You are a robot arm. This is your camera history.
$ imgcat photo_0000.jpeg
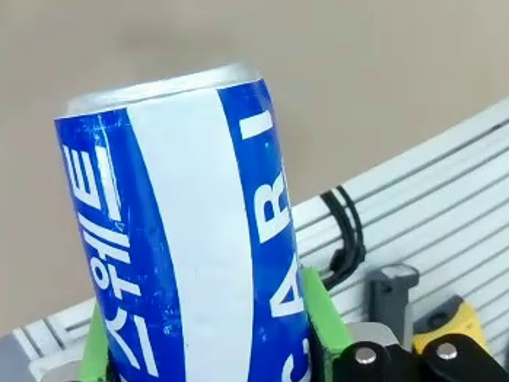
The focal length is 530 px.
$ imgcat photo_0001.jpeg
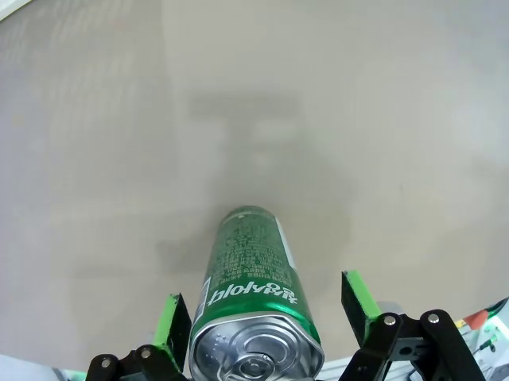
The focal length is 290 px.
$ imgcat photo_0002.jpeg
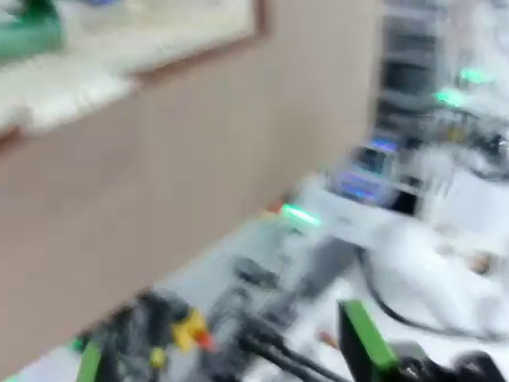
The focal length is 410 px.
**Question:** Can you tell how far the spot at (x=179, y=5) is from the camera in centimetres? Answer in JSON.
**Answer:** {"value_cm": 41.0}

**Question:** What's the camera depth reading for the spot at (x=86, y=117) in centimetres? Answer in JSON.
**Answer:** {"value_cm": 46.0}

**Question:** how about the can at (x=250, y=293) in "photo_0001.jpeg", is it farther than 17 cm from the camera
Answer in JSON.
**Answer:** {"value": false}

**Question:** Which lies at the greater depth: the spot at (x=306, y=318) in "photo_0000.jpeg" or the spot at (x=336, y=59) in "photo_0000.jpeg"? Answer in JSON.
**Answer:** {"value": "spot at (x=336, y=59) in \"photo_0000.jpeg\""}

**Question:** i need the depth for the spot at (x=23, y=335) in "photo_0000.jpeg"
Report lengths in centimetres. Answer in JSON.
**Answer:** {"value_cm": 52.8}

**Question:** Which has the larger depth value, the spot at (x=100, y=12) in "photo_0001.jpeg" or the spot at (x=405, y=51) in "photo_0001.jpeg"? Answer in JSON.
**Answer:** {"value": "spot at (x=405, y=51) in \"photo_0001.jpeg\""}

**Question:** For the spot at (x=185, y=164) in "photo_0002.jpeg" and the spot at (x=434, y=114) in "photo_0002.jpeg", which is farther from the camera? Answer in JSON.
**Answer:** {"value": "spot at (x=434, y=114) in \"photo_0002.jpeg\""}

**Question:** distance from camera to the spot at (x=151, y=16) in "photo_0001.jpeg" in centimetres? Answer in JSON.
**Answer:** {"value_cm": 17.3}

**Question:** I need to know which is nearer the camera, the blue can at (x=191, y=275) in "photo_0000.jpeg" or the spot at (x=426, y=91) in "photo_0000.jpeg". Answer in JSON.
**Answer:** {"value": "blue can at (x=191, y=275) in \"photo_0000.jpeg\""}

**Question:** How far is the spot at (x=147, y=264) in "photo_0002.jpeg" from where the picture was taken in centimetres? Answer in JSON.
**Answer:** {"value_cm": 63.2}

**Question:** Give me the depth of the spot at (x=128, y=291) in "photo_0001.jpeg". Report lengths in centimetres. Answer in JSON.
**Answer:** {"value_cm": 23.3}

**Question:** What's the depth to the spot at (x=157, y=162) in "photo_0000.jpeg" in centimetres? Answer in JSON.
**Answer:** {"value_cm": 9.7}

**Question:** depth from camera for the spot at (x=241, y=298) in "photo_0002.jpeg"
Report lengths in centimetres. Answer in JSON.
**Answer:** {"value_cm": 114.9}

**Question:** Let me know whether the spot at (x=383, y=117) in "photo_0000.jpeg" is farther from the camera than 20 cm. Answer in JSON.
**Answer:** {"value": true}

